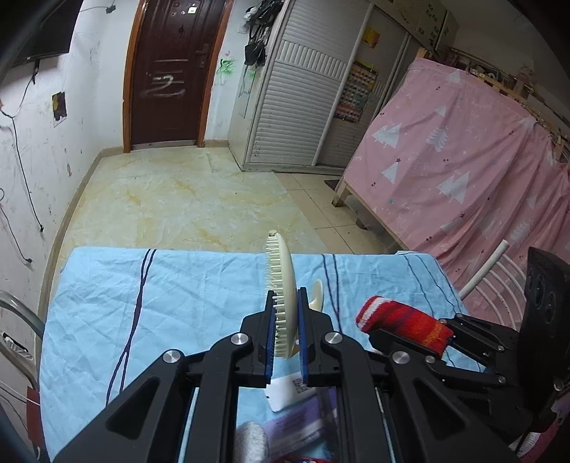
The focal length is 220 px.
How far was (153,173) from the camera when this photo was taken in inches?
61.06

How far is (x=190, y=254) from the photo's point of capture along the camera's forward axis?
0.221 m

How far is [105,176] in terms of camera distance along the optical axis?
1.364m

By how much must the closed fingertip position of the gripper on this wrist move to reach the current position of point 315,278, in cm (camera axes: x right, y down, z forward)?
(3.3, 0.6, 11.7)

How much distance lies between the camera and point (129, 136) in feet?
5.245

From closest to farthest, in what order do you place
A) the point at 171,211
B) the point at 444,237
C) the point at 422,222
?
1. the point at 444,237
2. the point at 422,222
3. the point at 171,211

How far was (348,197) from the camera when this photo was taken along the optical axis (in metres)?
1.810

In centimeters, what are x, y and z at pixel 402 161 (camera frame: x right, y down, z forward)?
(79.0, -55.5, 126.1)

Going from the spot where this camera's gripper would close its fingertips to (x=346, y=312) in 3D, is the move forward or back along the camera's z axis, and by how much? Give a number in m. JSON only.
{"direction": "forward", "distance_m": 0.096}

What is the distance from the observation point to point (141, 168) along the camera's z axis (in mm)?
1557

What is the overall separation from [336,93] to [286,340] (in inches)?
83.83

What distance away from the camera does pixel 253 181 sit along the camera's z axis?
1.822 metres

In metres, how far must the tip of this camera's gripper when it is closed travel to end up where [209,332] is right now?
0.090

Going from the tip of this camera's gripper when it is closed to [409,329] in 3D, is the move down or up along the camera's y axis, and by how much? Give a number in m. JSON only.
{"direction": "down", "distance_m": 0.022}

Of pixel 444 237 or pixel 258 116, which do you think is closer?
pixel 444 237

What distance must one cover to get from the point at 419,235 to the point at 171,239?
1521mm

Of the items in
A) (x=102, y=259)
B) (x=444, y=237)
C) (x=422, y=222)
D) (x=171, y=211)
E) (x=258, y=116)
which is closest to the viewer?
(x=102, y=259)

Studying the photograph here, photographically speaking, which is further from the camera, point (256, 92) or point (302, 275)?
point (256, 92)

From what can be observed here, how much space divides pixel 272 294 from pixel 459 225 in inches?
54.29

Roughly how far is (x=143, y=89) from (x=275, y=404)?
2.422 m

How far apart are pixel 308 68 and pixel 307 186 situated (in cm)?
110.4

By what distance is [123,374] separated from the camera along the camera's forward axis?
11.6cm

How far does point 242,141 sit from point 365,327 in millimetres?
1992

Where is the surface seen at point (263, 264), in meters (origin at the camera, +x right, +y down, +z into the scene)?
(-0.025, 0.024, 0.241)

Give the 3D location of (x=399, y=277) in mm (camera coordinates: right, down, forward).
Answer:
(165, 50, 287)

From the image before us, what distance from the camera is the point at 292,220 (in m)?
1.573

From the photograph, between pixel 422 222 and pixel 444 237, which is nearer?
pixel 444 237
